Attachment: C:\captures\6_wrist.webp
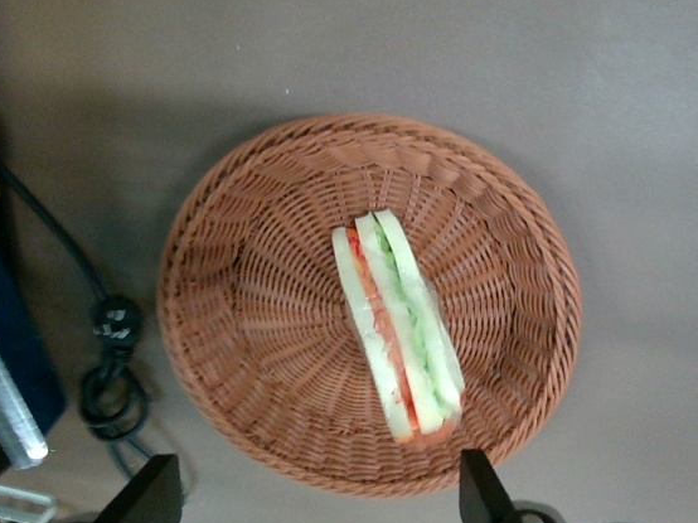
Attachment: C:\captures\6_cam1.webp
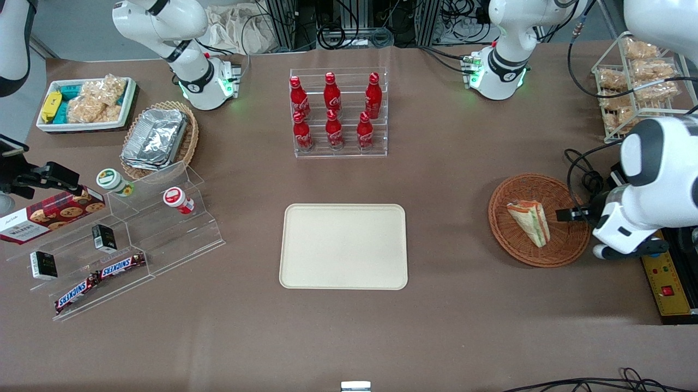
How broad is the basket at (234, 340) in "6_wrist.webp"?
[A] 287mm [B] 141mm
A

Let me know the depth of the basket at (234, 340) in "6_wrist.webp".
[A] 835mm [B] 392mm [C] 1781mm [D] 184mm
B

